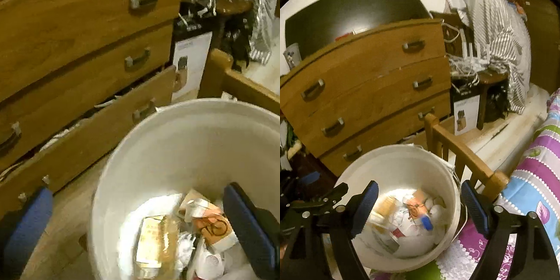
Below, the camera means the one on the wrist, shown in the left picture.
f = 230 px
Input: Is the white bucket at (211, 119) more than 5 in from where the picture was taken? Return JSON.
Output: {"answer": true}
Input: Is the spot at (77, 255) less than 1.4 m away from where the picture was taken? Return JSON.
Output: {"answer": true}
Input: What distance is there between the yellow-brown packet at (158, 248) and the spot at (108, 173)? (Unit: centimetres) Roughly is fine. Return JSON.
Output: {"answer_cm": 15}
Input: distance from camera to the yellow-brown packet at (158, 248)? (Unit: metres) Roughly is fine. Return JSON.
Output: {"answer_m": 0.27}
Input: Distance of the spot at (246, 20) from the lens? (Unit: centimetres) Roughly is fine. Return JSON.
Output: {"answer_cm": 89}
